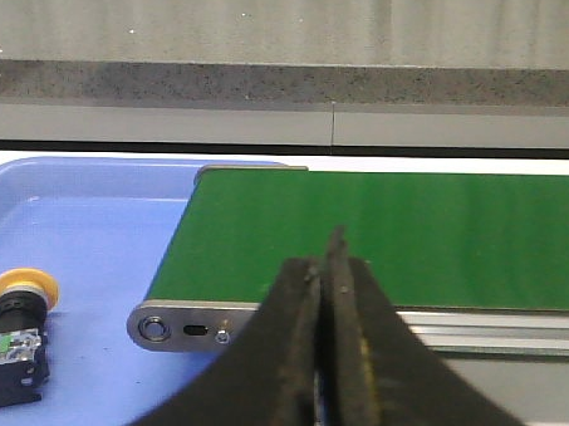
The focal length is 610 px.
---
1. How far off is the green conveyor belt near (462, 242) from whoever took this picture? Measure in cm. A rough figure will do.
Approx. 36 cm
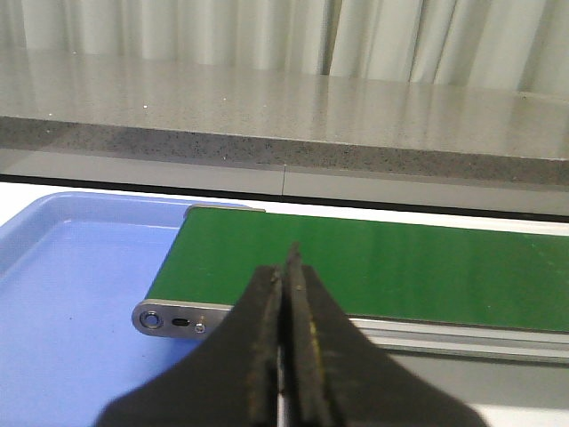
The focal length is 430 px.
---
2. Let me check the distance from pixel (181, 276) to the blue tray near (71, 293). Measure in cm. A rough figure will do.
Approx. 14 cm
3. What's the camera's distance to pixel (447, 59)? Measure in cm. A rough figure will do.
Approx. 112 cm
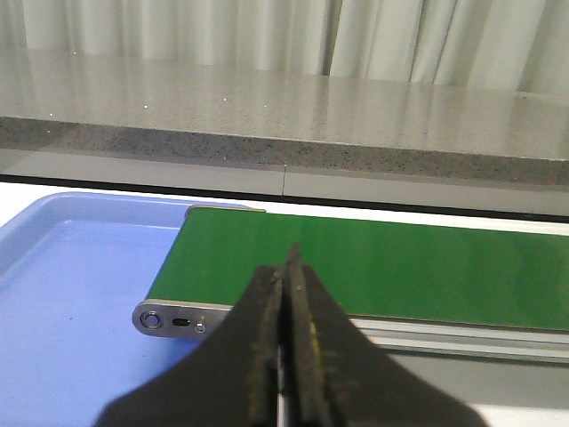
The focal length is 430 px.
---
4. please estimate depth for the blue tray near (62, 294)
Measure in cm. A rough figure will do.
Approx. 40 cm
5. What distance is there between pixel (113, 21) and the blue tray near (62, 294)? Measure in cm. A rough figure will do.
Approx. 90 cm
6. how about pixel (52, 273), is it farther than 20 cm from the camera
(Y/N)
Y
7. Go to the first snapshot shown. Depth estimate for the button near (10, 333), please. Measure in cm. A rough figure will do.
Approx. 35 cm
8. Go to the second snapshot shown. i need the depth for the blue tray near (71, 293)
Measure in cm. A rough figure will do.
Approx. 40 cm
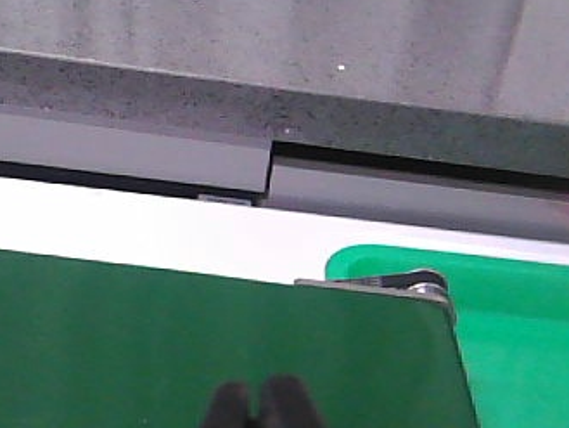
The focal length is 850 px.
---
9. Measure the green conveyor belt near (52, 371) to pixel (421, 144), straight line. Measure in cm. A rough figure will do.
Approx. 33 cm
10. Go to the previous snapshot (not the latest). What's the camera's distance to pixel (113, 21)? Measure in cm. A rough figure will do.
Approx. 109 cm
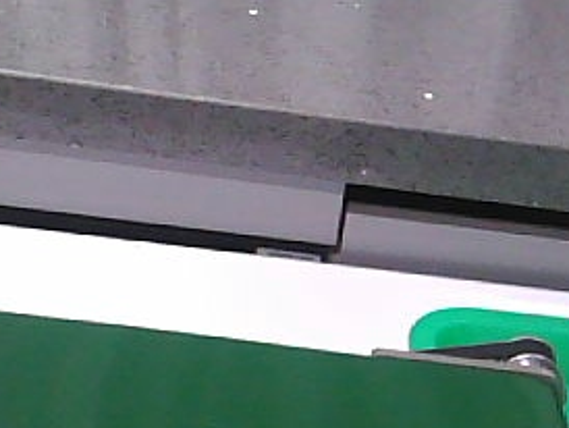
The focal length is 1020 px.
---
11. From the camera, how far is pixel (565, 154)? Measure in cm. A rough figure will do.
Approx. 57 cm
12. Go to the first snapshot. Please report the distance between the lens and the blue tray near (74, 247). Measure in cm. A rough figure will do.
Approx. 48 cm
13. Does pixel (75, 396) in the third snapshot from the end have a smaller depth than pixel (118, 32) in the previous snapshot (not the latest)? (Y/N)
Y
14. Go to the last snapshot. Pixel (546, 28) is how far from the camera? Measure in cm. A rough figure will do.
Approx. 76 cm
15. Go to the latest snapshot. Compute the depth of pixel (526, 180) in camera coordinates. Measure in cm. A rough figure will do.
Approx. 57 cm
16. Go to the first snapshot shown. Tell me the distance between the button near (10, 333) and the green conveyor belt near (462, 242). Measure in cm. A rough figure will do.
Approx. 25 cm
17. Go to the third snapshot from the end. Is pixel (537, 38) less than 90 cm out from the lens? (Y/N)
N
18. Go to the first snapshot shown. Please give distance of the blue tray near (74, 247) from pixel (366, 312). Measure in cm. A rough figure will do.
Approx. 42 cm
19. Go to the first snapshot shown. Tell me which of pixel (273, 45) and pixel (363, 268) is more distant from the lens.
Pixel (273, 45)
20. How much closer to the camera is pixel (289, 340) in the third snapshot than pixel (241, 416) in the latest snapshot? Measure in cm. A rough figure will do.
27 cm
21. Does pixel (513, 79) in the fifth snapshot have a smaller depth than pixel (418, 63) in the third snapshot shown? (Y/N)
Y
